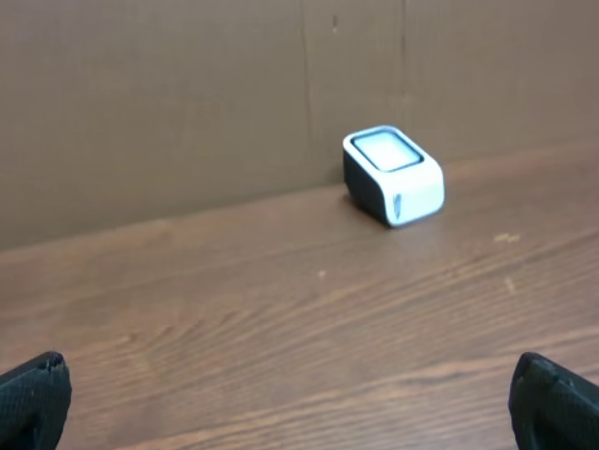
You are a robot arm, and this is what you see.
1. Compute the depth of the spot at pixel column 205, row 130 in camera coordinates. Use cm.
I'd estimate 58.7 centimeters.
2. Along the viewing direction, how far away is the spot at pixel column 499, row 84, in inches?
25.8 inches.
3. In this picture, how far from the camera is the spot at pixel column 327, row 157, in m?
About 0.646 meters.
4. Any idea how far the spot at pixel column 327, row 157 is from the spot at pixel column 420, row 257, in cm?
About 24.6 centimeters, straight-line.
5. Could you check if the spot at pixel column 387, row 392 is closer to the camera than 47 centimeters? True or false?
true
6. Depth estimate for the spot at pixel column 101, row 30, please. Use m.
I'd say 0.507 meters.
